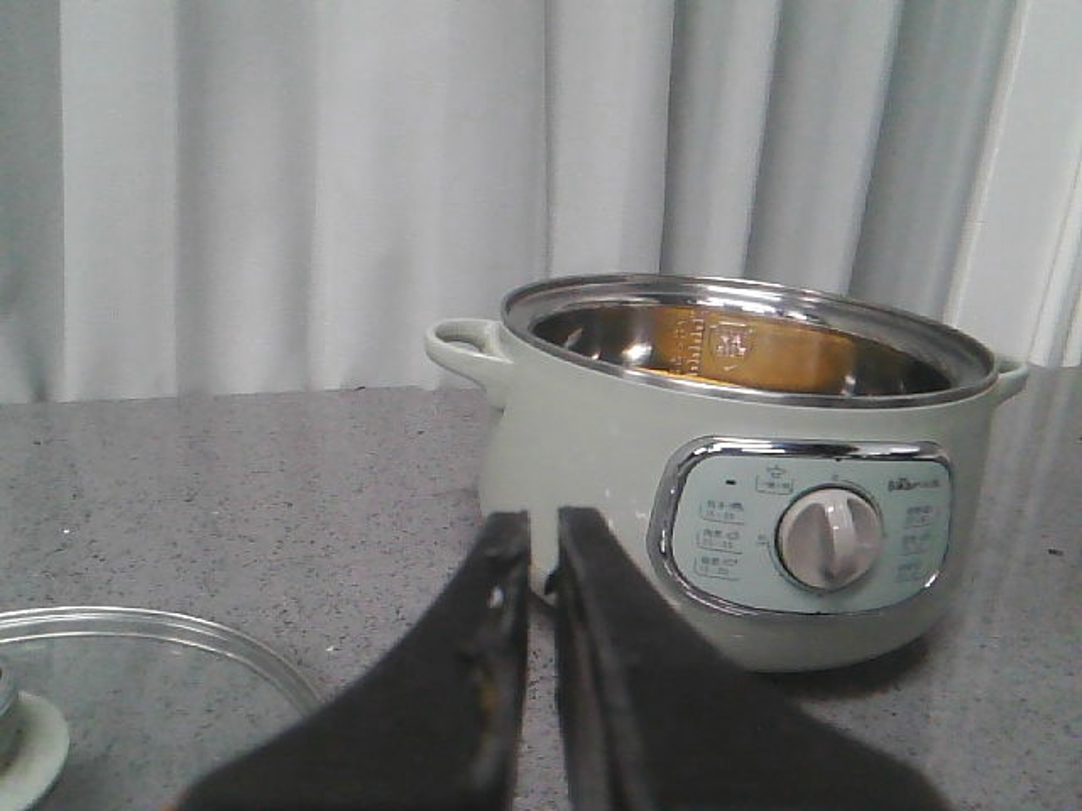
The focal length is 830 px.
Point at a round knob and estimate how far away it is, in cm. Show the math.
Location: (829, 531)
Opposite edges: (791, 574), (865, 500)
Apparent size = sqrt((865 - 791)^2 + (574 - 500)^2) = 105 px
Real size ≈ 4.0 cm
Distance = focal length * real size / apparent size = 830 * 4.0 / 105 = 31.6 cm
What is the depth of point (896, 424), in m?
0.323
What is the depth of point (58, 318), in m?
0.622
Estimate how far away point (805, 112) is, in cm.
77.2
